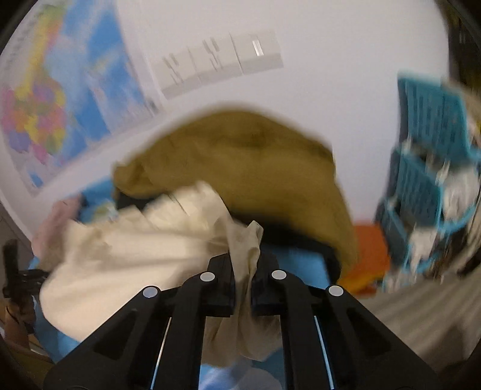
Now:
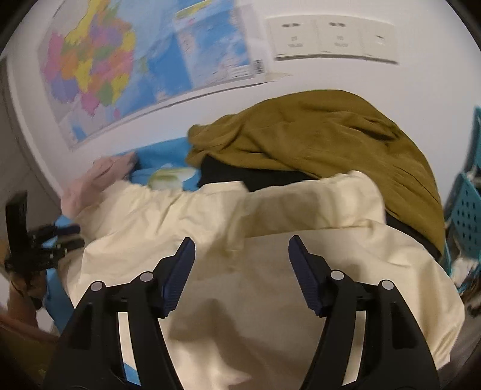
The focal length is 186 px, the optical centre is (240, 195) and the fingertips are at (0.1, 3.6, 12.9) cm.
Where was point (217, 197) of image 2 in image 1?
[118, 225]
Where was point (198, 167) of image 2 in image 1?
[119, 201]
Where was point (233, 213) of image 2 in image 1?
[127, 236]
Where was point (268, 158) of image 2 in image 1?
[154, 187]
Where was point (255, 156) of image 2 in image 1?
[148, 186]
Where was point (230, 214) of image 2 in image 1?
[126, 237]
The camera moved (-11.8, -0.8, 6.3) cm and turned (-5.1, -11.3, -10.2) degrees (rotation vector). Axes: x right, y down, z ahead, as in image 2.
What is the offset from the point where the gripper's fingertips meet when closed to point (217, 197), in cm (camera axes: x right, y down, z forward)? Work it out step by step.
Same point in image 1: (118, 225)
Lens distortion: too large to triangulate
Depth ≈ 21.8 cm
Right of the camera = (x − centre x) × depth ÷ focal length = (217 − 240) × 21.8 ÷ 186 = -2.7 cm
Down from the camera = (y − centre y) × depth ÷ focal length = (197 − 195) × 21.8 ÷ 186 = 0.2 cm
Offset = (right, down, depth) − fingertips = (-2.7, 0.2, 21.8) − (0.1, 3.6, 12.9) = (-2.8, -3.4, 8.9) cm
Between the fingers? no
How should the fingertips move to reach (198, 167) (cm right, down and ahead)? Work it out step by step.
Same point in image 1: (119, 201)
Lens distortion: too large to triangulate
Depth ≈ 34.2 cm
Right of the camera ≈ -8.0 cm
Down from the camera ≈ -5.4 cm
Offset = (right, down, depth) − fingertips = (-8.0, -5.4, 34.2) − (0.1, 3.6, 12.9) = (-8.1, -9.0, 21.3) cm
Between the fingers? no
